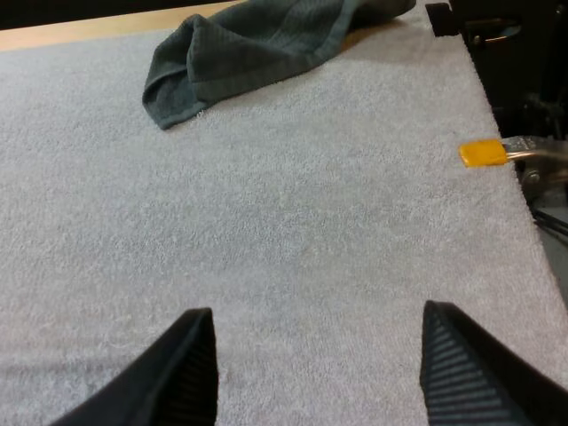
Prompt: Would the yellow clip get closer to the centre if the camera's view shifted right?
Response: yes

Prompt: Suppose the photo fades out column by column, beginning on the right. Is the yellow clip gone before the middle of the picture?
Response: yes

